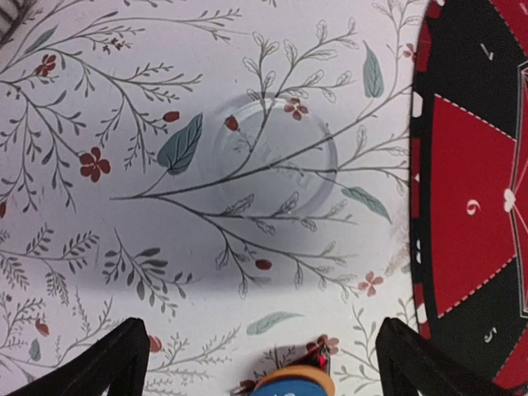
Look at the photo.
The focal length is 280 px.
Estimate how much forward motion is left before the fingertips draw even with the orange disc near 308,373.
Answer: About 0.6 in.
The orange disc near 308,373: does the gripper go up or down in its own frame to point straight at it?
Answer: Down.
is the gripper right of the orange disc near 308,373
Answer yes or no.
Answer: No.
